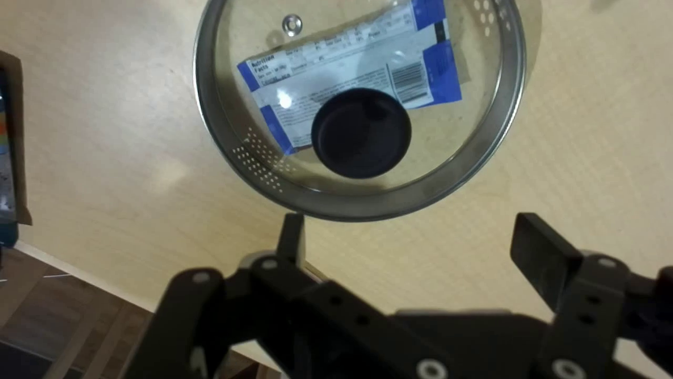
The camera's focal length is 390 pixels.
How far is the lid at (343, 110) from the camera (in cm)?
27.1
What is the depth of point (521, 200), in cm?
33.5
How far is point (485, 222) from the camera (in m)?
0.350
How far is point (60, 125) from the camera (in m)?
0.298
